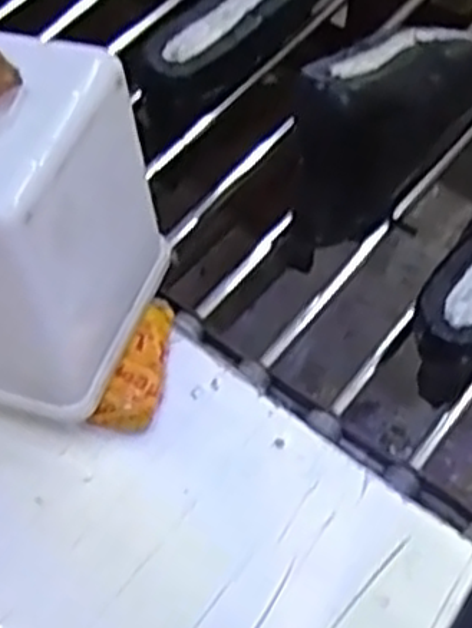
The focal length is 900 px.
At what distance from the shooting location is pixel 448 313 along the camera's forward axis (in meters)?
0.573

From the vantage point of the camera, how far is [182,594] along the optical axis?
0.482 meters

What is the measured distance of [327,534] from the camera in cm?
49.9

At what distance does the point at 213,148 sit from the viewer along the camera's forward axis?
0.747 metres

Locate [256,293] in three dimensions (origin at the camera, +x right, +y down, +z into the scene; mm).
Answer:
(14, -15, 648)

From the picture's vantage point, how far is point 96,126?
448mm

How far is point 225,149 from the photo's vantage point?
755mm

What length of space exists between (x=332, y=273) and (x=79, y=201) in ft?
0.849

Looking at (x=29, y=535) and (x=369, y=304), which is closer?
(x=29, y=535)

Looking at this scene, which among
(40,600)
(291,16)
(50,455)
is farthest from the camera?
(291,16)

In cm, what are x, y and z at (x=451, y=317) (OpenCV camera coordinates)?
(13.5, 0.2, 57.2)

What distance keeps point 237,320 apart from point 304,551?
194 mm

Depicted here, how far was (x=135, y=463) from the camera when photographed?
1.708ft

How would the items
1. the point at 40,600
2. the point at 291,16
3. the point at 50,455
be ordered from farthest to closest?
the point at 291,16 → the point at 50,455 → the point at 40,600

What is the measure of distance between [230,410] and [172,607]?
121mm

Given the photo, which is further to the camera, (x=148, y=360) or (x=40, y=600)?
(x=148, y=360)

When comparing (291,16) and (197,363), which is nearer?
(197,363)

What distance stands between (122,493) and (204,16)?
0.395 meters

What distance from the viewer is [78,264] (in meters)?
0.463

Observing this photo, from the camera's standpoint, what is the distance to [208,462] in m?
0.523

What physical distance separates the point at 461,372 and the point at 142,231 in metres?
0.231

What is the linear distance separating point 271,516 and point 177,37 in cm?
38.6

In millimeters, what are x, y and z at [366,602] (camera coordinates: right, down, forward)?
(69, 153, 477)
